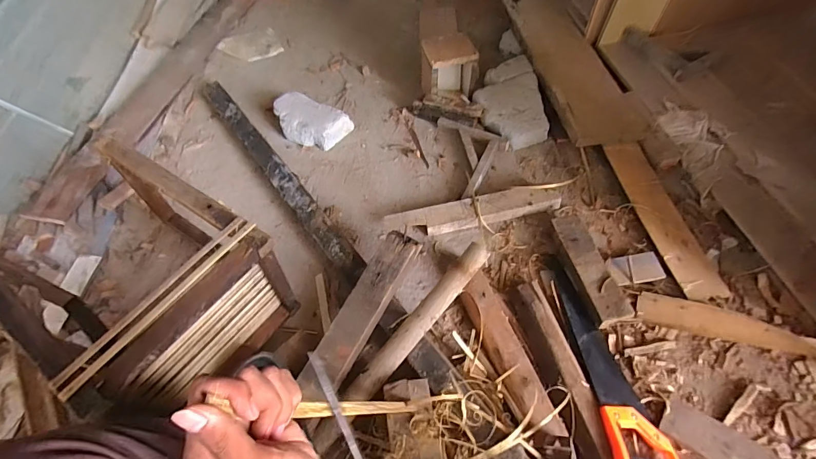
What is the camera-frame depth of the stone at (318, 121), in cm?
108.7
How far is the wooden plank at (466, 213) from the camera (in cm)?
90.8
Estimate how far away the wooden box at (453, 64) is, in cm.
108.3
